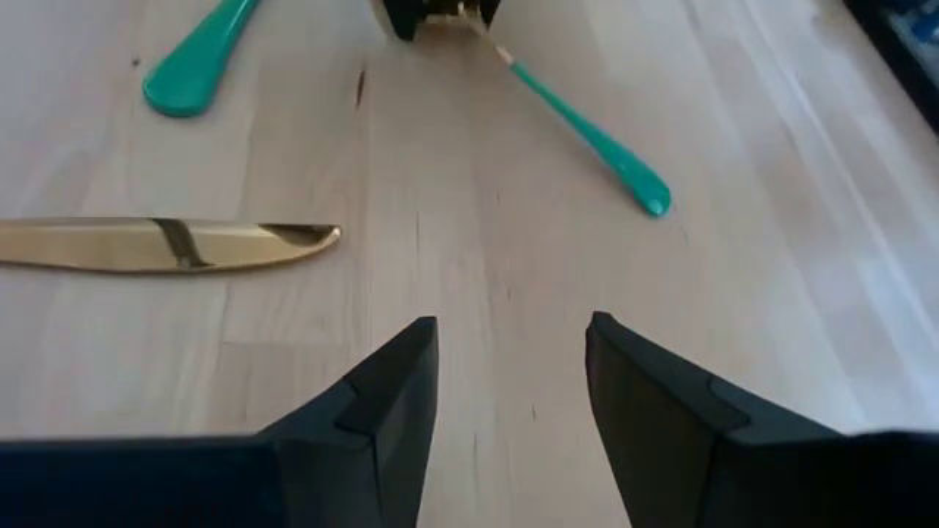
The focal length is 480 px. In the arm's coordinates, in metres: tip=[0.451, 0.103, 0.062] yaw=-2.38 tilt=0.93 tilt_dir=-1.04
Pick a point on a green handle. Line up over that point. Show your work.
Green handle: at (181, 85)
Where the gripper would land: (447, 410)
Gap right in the image ≈ -0.110 m
Gap up in the image ≈ 0.109 m
Image right, in the arm's axes = (cos(yaw), sin(yaw)) = (cos(-2.38), sin(-2.38)) = (-0.724, -0.690)
Image up, in the arm's axes = (-sin(yaw), cos(yaw)) = (0.690, -0.724)
Move = gap right × image right + gap up × image up = -0.110 × (-0.724, -0.690) + 0.109 × (0.690, -0.724) = (0.155, -0.003) m
New position = tip + move = (0.451, 0.103) + (0.155, -0.003) = (0.606, 0.100) m
Distance to move = √(0.155² + (-0.003)²) = 0.155 m
Lined up before moving (within 0.02 m)? 0.155 ≥ 0.02, so no
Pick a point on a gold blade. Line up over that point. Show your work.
Gold blade: at (93, 244)
Where the gripper would land: (447, 410)
Gap right in the image ≈ -0.116 m
Gap up in the image ≈ 0.040 m
Image right, in the arm's axes = (cos(yaw), sin(yaw)) = (cos(-2.38), sin(-2.38)) = (-0.724, -0.690)
Image up, in the arm's axes = (-sin(yaw), cos(yaw)) = (0.690, -0.724)
Move = gap right × image right + gap up × image up = -0.116 × (-0.724, -0.690) + 0.040 × (0.690, -0.724) = (0.112, 0.051) m
New position = tip + move = (0.451, 0.103) + (0.112, 0.051) = (0.563, 0.154) m
Distance to move = √(0.112² + 0.051²) = 0.123 m
Lined up before moving (within 0.02 m)? 0.123 ≥ 0.02, so no
